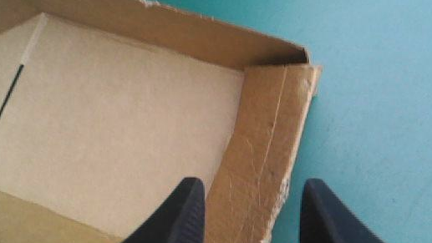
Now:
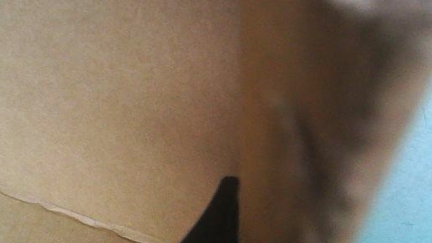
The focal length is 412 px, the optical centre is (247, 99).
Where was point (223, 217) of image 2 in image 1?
on the gripper
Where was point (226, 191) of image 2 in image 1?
on the gripper
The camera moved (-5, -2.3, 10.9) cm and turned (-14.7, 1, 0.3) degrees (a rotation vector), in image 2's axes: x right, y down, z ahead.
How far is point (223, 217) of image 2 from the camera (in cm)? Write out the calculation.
Same point in image 1: it moves with the camera, so can't triangulate
Depth ≈ 9.4 cm
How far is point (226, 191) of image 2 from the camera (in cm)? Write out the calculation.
Same point in image 1: it moves with the camera, so can't triangulate
Depth ≈ 10.6 cm
